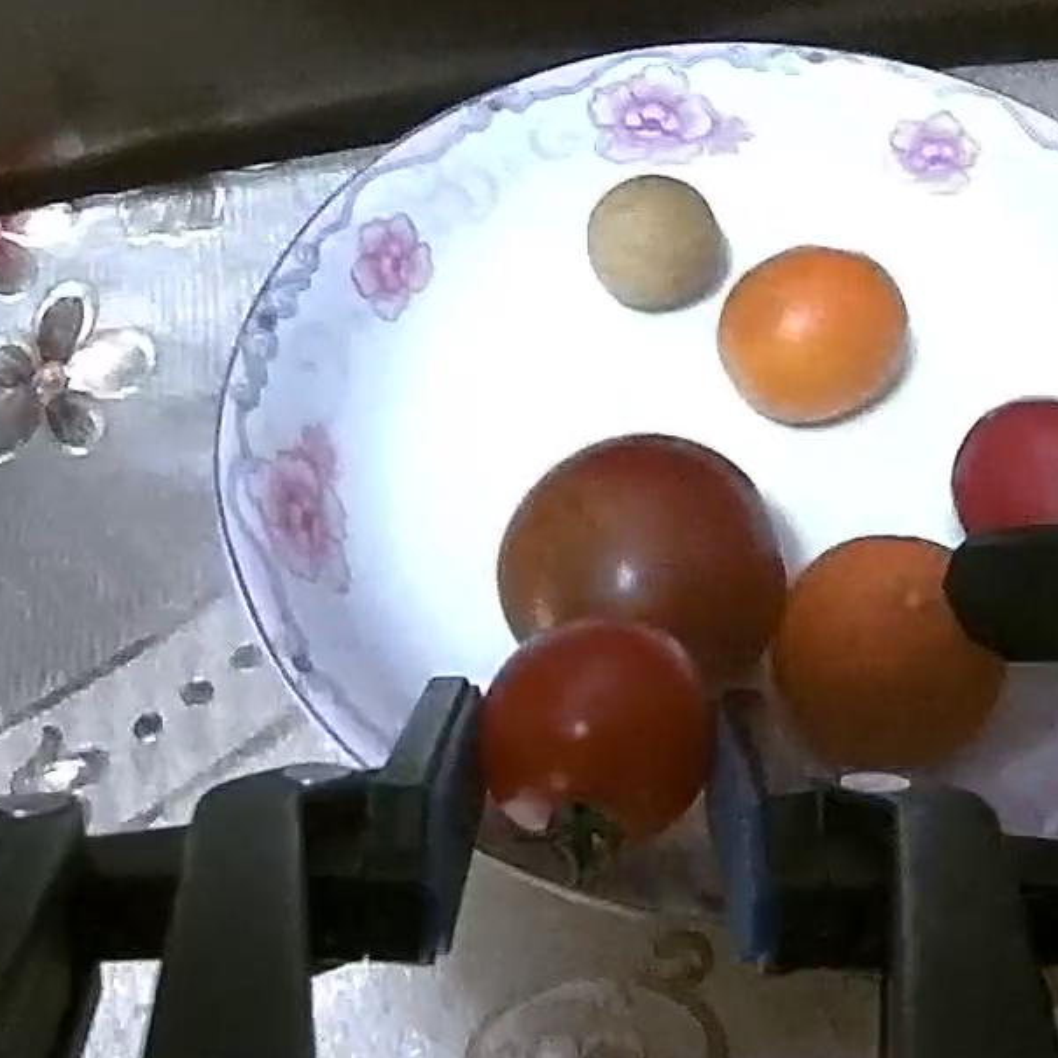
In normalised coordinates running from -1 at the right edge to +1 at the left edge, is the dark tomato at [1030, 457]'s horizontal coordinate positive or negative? Negative
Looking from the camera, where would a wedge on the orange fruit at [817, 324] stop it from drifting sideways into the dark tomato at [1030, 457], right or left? Right
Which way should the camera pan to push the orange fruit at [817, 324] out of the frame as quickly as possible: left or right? Left
